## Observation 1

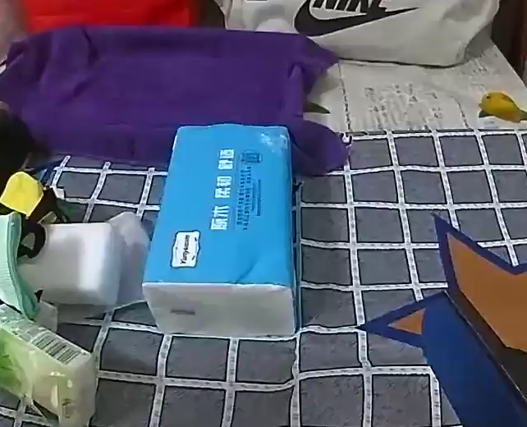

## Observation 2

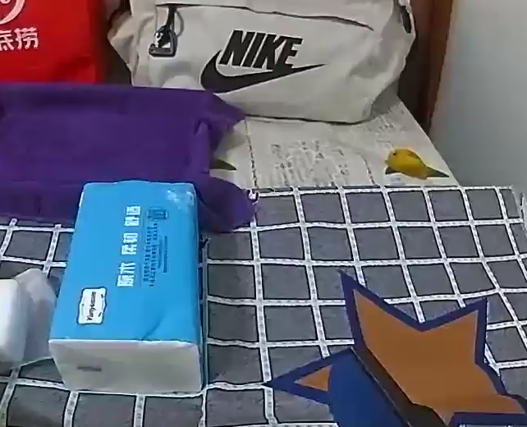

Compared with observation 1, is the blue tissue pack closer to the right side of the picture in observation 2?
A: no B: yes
A
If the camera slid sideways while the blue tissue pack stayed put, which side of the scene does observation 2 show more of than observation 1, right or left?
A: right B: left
A
